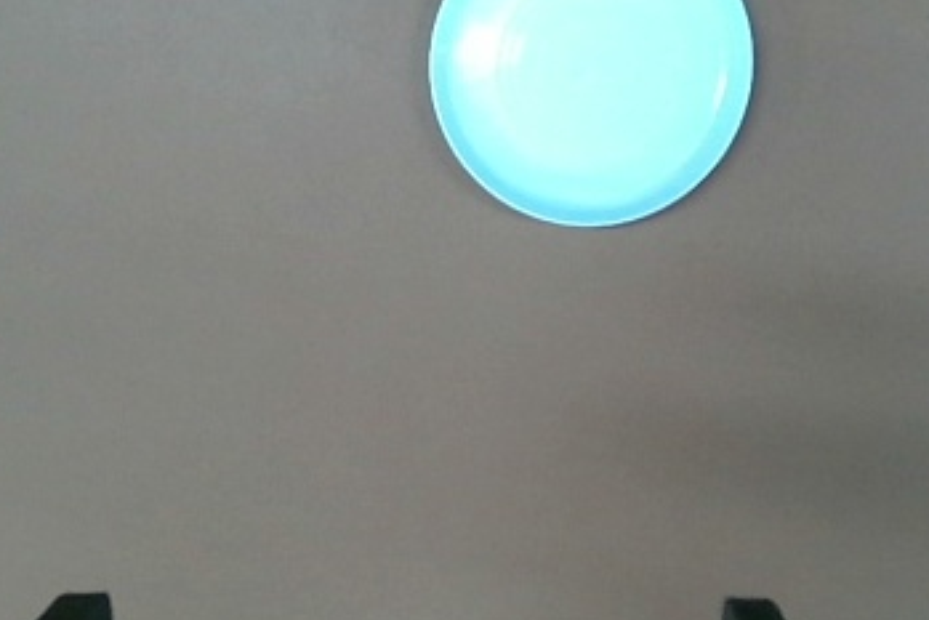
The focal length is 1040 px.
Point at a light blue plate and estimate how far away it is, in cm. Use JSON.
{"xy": [594, 59], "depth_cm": 60.6}
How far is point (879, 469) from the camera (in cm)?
62.5
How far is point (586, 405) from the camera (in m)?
0.64
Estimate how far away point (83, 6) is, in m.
0.64
